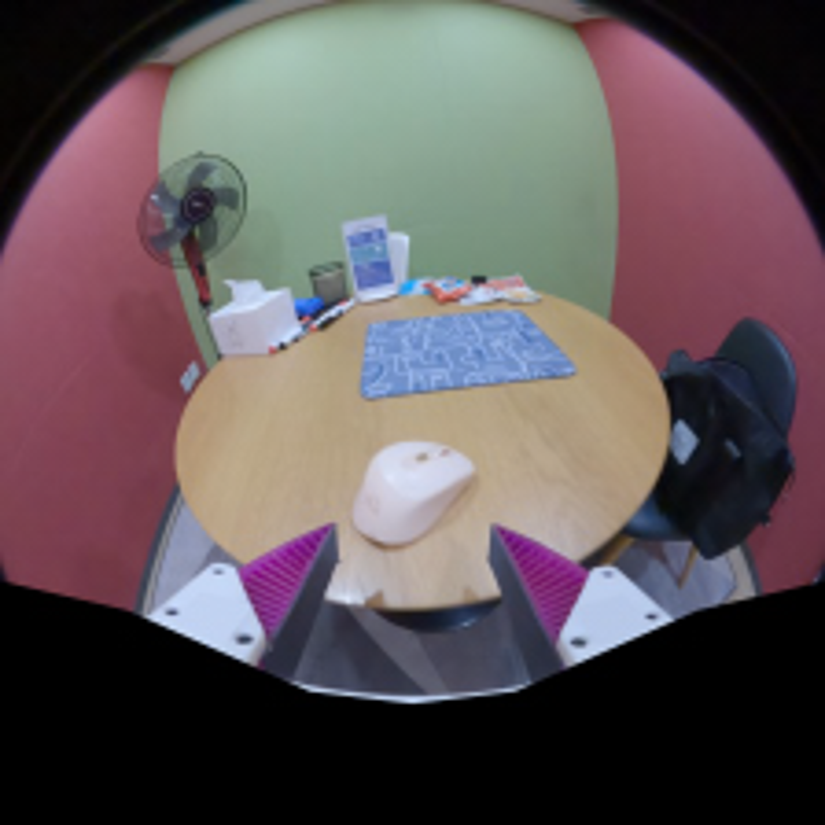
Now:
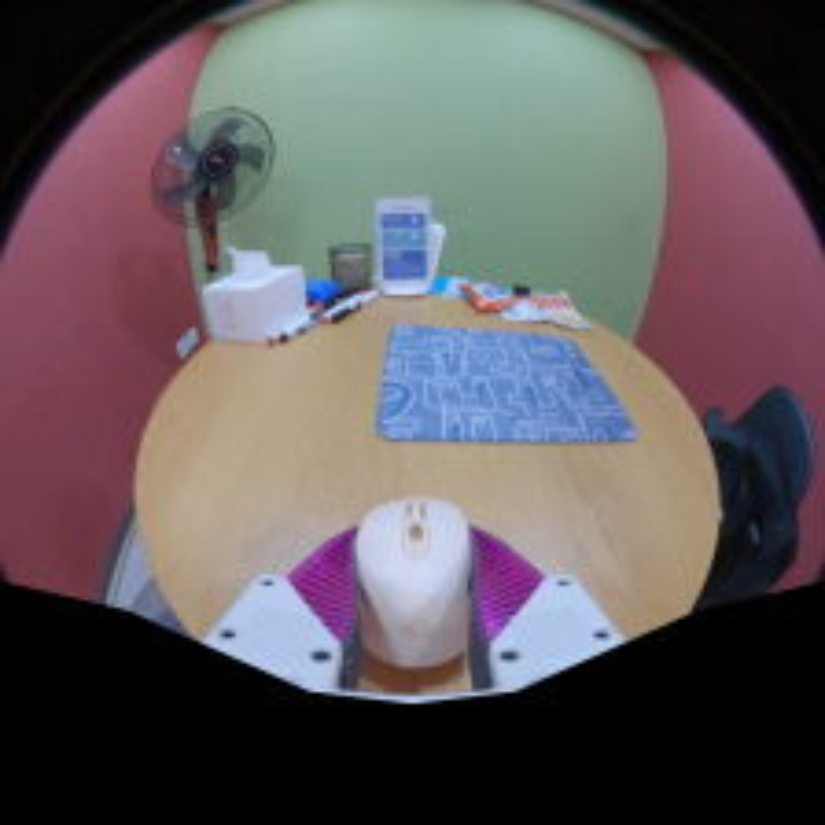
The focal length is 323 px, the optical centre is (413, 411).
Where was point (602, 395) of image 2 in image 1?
[544, 347]
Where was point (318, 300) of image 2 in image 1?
[306, 314]
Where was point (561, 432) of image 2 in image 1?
[505, 376]
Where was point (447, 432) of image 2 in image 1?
[413, 387]
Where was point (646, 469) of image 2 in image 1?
[585, 394]
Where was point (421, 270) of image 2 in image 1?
[389, 277]
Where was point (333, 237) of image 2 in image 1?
[310, 260]
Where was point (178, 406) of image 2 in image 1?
[204, 408]
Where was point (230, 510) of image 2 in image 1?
[256, 462]
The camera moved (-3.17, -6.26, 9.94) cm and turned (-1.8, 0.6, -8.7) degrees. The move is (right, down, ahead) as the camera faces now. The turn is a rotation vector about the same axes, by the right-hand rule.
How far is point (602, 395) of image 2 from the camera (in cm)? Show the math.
In image 1: (544, 347)
Lens distortion: too large to triangulate
Estimated depth ≈ 36.7 cm
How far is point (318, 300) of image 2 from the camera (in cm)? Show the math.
In image 1: (306, 314)
Lens distortion: too large to triangulate
Estimated depth ≈ 54.4 cm
